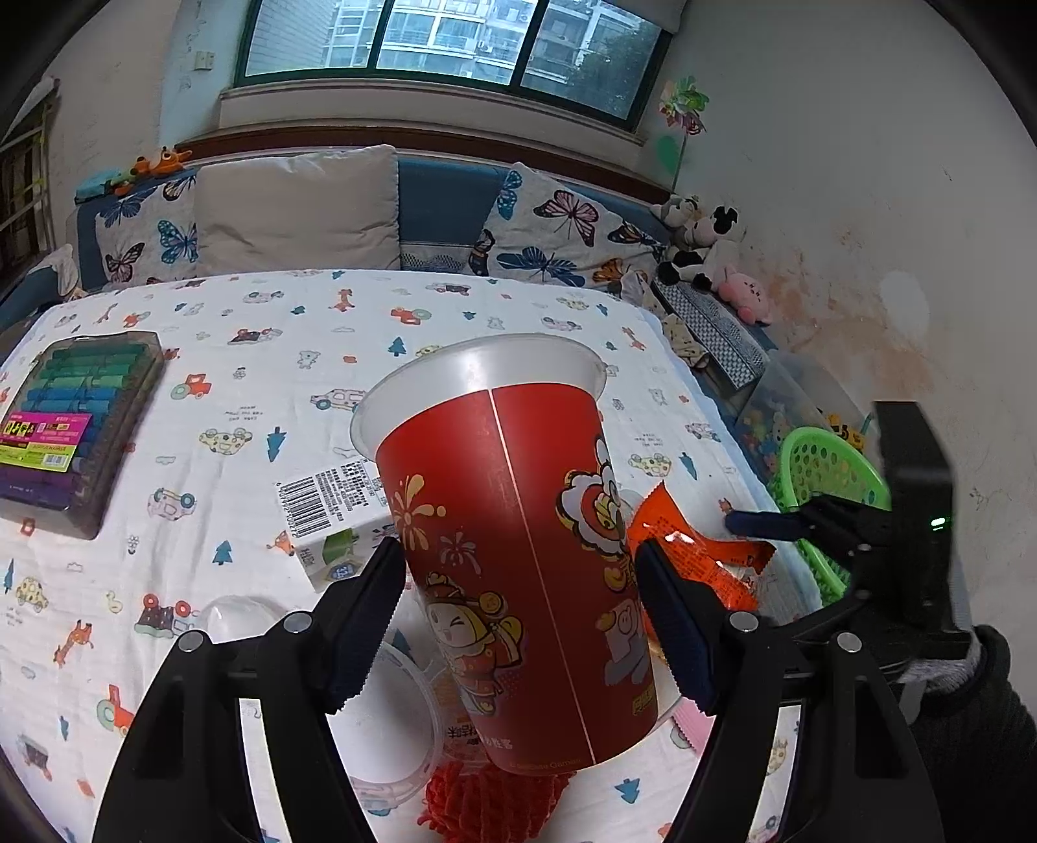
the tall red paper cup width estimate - 5.9cm
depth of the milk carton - 17.7cm
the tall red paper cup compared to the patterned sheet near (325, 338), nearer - The tall red paper cup
